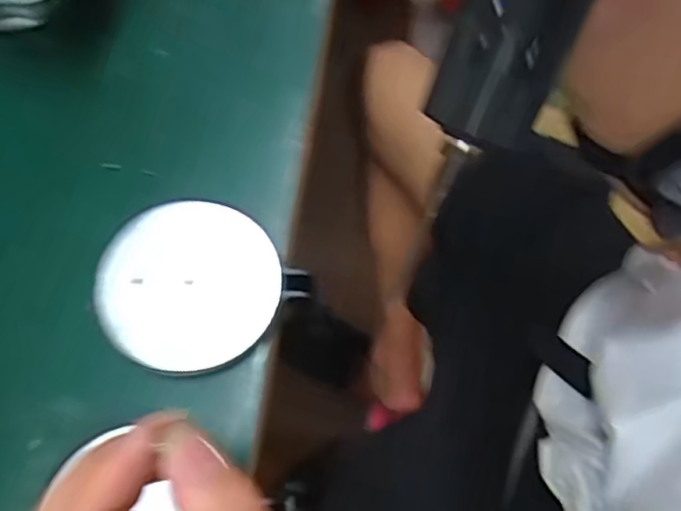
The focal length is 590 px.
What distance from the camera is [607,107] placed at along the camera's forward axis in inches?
10.01

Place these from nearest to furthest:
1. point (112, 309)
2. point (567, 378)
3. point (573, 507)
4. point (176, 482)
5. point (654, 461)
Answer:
point (176, 482) → point (112, 309) → point (654, 461) → point (573, 507) → point (567, 378)

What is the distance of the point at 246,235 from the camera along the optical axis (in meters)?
0.331

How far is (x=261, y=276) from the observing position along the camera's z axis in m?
0.326

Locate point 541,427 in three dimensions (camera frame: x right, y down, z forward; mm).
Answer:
(147, 125, 434)

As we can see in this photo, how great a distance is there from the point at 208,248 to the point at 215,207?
25 millimetres

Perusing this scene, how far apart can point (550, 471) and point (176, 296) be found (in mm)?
270

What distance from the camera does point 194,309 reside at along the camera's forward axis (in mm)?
322

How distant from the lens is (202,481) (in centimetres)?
16.4

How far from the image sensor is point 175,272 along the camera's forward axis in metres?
0.327

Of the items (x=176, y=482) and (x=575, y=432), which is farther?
(x=575, y=432)

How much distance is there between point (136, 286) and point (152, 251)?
0.84 inches

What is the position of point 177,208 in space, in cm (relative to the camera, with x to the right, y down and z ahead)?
(-9.2, -2.7, 33.7)

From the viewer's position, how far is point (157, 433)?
6.54 inches

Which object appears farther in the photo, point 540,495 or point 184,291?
point 540,495

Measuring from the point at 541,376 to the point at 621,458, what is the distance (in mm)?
87

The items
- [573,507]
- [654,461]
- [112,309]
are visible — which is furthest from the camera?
[573,507]

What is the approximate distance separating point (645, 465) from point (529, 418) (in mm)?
99

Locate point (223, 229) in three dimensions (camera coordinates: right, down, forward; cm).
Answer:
(-6.5, -1.5, 33.3)

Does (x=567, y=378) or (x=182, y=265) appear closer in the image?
(x=182, y=265)

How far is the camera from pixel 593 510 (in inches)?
15.38

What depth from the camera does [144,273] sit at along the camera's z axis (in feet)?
1.071

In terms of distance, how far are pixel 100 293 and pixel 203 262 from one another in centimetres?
5.7
